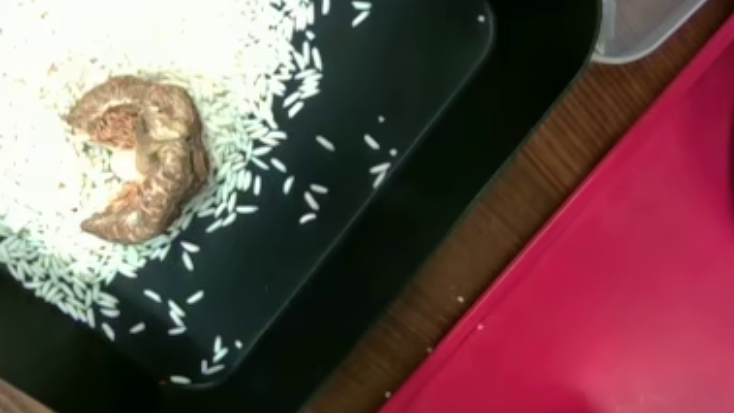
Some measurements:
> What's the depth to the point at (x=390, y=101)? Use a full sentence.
Measured from the camera, the point at (x=390, y=101) is 21.2 centimetres away.
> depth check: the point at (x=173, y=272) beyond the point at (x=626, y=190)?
No.
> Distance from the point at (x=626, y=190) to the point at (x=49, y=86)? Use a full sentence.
The direct distance between the point at (x=49, y=86) and the point at (x=626, y=190) works out to 20.1 centimetres.
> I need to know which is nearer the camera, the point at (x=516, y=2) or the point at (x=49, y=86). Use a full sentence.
Of the two, the point at (x=516, y=2) and the point at (x=49, y=86), the one nearest the camera is the point at (x=49, y=86).
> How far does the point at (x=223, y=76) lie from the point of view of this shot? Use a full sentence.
The estimated depth of the point at (x=223, y=76) from the camera is 19.4 centimetres.
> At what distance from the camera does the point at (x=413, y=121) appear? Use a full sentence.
The point at (x=413, y=121) is at a depth of 21.6 centimetres.
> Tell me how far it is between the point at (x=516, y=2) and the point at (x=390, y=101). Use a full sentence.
distance from the point at (x=516, y=2) to the point at (x=390, y=101) is roughly 4.8 centimetres
